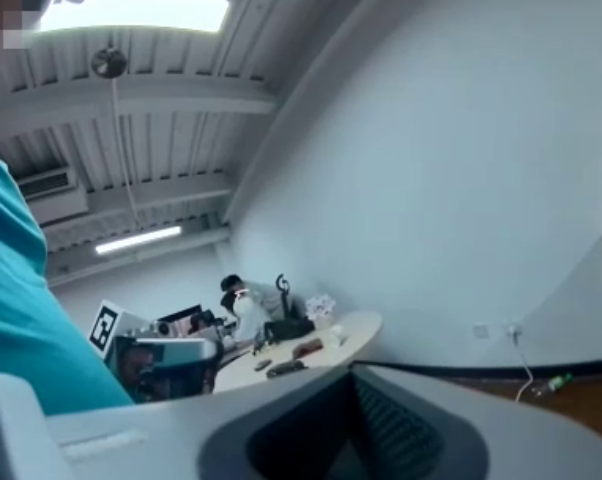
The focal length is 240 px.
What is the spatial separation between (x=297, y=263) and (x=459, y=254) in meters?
1.674

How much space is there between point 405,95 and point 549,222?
1.000 m

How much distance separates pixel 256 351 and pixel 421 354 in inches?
44.47

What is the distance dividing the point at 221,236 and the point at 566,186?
14.353ft

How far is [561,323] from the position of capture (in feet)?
2.176

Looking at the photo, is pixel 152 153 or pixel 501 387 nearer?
pixel 501 387

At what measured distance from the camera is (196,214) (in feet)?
14.074

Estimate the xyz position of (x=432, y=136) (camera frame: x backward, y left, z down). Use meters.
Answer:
(-1.079, -0.669, -0.565)

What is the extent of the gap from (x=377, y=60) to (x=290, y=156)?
44.46 inches

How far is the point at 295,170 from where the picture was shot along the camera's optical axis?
215.9cm

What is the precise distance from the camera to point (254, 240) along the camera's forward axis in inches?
130.29

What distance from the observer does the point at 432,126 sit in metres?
1.066

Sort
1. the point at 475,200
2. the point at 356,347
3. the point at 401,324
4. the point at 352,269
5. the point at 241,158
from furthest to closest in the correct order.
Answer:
the point at 241,158 > the point at 352,269 > the point at 401,324 > the point at 475,200 > the point at 356,347

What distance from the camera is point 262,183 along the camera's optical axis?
273.7 centimetres

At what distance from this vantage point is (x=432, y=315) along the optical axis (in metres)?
1.296

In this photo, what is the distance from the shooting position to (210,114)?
2238 mm

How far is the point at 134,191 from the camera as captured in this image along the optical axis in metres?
2.761

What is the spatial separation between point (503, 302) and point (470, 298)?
186 mm

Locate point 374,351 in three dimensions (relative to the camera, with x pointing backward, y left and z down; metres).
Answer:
(-1.832, -0.601, 0.961)

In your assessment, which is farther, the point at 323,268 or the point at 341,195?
the point at 323,268

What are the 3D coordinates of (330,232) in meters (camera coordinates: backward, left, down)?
(-1.941, -0.236, -0.066)

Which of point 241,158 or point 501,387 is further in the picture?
point 241,158

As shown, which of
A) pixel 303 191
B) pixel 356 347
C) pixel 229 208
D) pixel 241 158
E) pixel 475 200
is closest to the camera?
pixel 356 347
